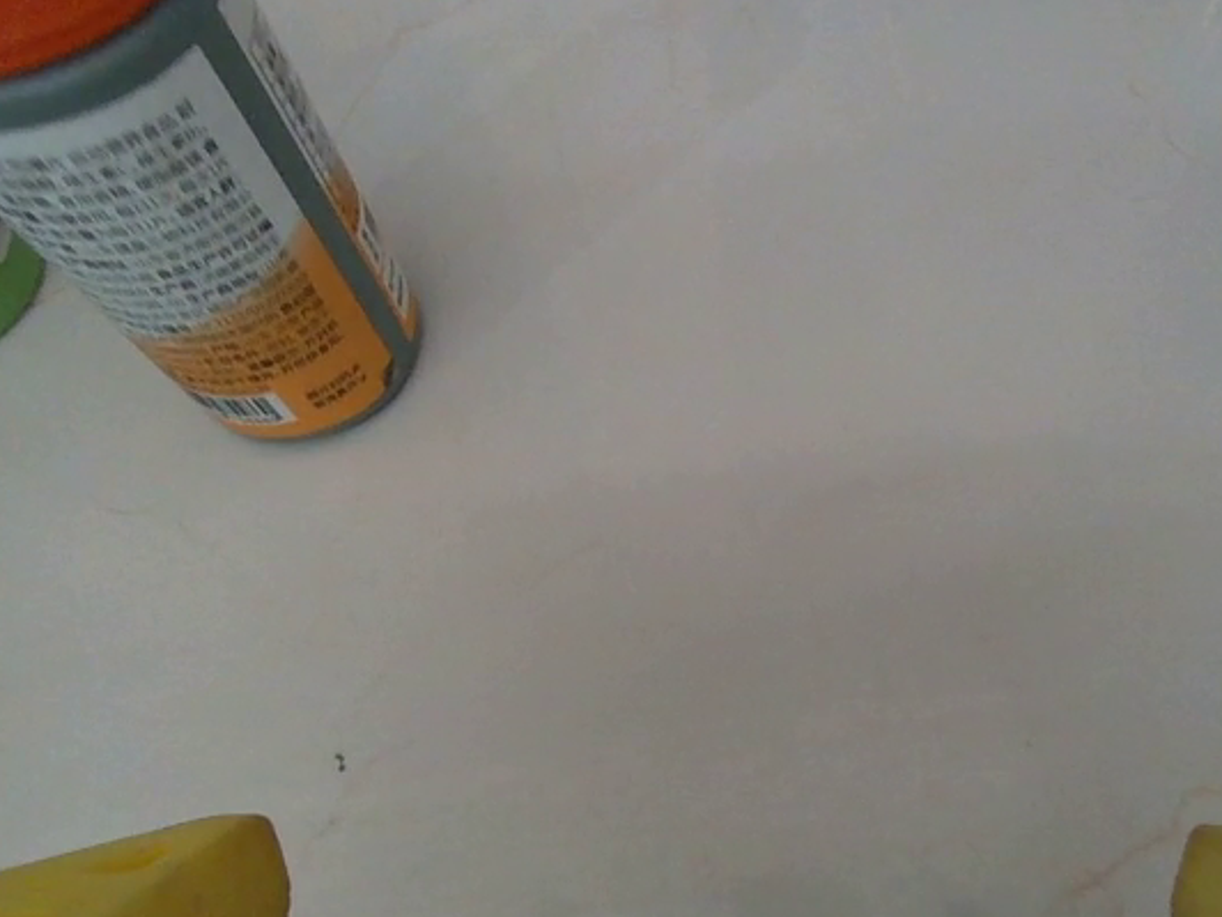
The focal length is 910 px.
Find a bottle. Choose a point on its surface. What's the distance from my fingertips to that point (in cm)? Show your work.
Where the fingertips would meet: pixel (732, 867), depth ≈ 9.4 cm
Bottle: pixel (219, 224), depth ≈ 14.3 cm
Forward = object depth - fingertip depth = 14.3 - 9.4 = 4.9 cm
Right of the fingertips ≈ -8.1 cm
Down from the fingertips ≈ -8.5 cm
Total distance = sqrt(forward^2 + right^2 + down^2) = sqrt(4.9^2 + (-8.1)^2 + (-8.5)^2) = 12.7 cm
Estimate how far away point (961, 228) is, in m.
0.210
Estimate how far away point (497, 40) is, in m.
0.246
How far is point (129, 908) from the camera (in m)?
0.072
